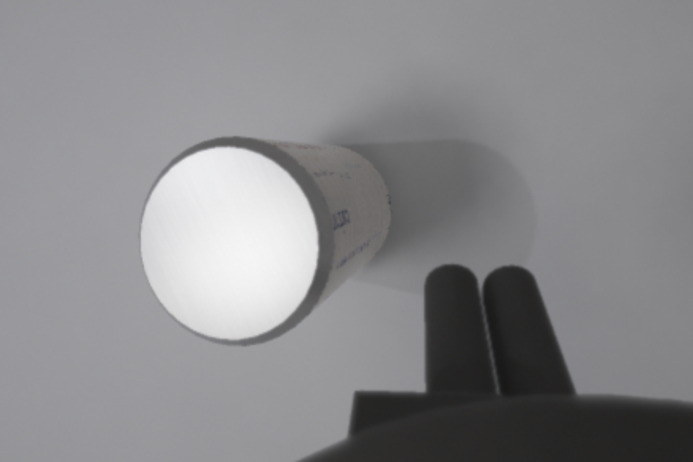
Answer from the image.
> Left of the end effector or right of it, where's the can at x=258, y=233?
Should be left.
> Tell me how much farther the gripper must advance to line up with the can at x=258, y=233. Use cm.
About 4.3 cm, forward only.
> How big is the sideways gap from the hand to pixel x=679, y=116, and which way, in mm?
119 mm right, more or less.
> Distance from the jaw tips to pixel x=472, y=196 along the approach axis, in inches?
5.4 in from the fingertips.
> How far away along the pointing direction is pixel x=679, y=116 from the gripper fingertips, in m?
About 0.141 m, forward only.
